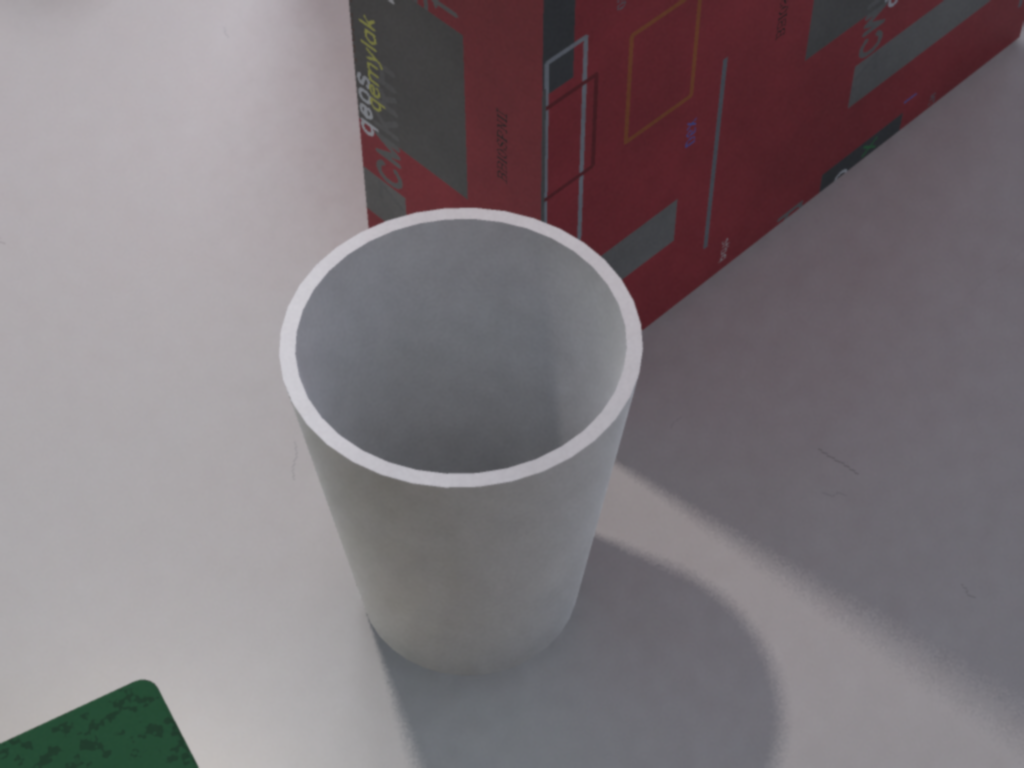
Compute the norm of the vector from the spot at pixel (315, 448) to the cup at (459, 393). about 2.6 inches
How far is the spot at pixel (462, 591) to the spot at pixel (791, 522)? about 3.7 inches
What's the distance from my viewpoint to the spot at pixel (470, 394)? about 17.1 inches
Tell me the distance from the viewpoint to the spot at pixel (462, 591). about 15.5 inches
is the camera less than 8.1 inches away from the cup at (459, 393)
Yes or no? no
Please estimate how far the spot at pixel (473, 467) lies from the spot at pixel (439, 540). about 2.9 inches
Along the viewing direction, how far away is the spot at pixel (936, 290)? about 19.6 inches
